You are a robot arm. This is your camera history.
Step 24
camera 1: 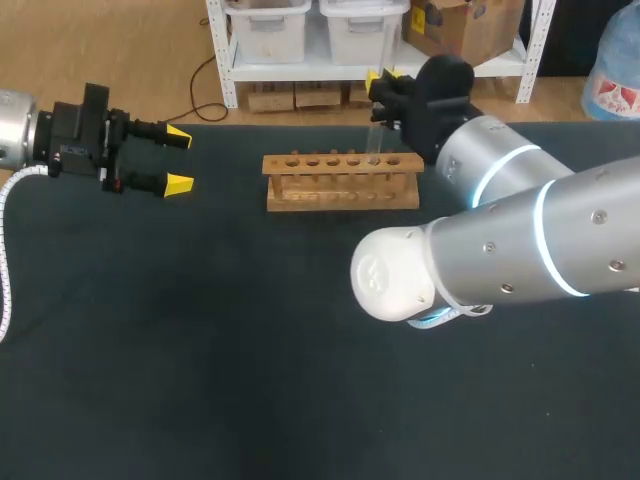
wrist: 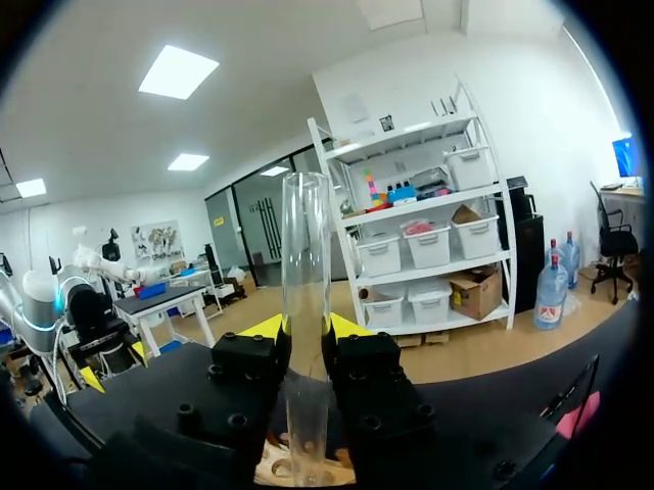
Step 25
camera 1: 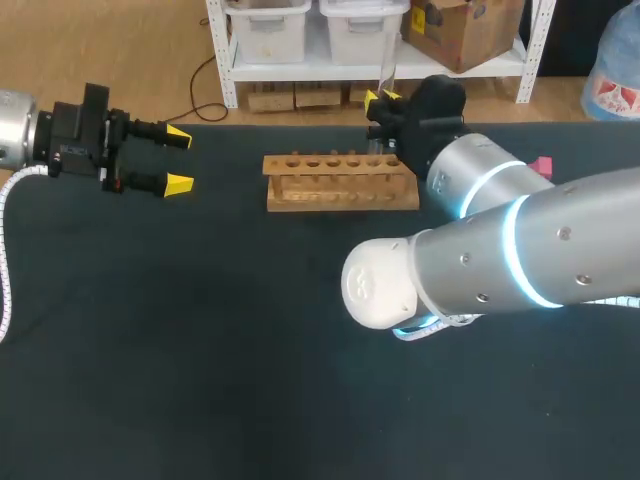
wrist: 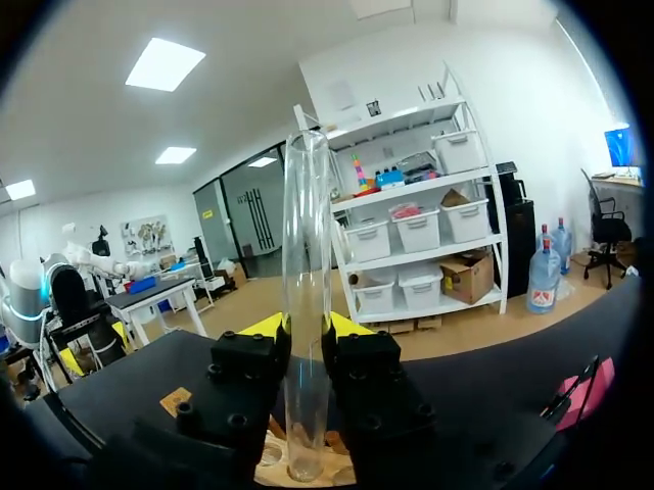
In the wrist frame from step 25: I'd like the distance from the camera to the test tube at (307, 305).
0.09 metres
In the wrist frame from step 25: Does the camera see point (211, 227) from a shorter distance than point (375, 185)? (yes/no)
no
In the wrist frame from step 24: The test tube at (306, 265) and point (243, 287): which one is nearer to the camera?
the test tube at (306, 265)
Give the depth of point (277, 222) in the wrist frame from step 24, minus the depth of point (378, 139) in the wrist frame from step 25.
2.24 metres
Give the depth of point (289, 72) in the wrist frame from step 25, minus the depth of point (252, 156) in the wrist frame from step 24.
-1.91 metres
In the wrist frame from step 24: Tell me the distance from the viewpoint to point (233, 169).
4.24 metres
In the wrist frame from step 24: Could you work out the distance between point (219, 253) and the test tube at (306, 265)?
5.16 metres
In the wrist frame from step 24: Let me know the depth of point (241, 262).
4.40 metres
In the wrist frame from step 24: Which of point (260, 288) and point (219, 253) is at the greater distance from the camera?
point (219, 253)
